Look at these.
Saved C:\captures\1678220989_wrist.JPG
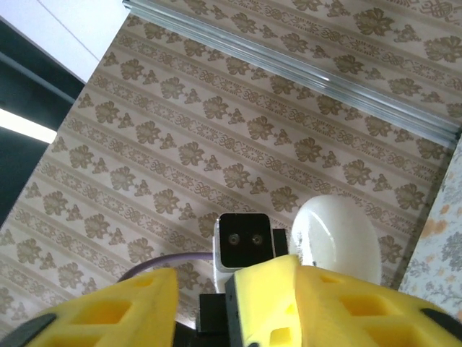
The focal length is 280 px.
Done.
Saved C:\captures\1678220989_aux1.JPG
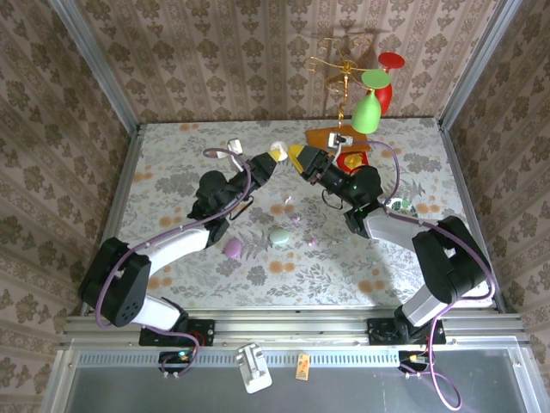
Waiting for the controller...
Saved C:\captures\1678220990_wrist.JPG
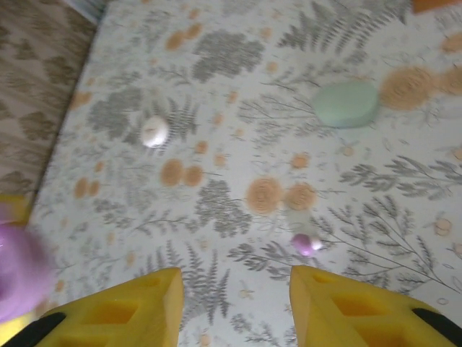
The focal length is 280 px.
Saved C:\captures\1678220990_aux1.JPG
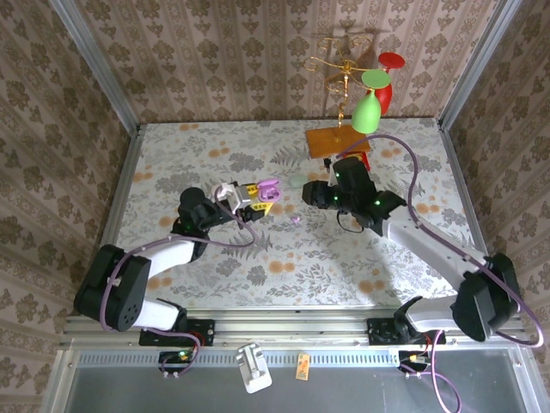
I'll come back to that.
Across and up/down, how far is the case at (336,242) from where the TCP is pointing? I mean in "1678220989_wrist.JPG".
Approximately 39 mm right and 1 mm up.
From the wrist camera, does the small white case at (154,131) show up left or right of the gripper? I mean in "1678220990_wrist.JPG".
For the small white case at (154,131), it's left.
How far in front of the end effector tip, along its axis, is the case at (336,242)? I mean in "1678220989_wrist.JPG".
Estimated 18 mm.
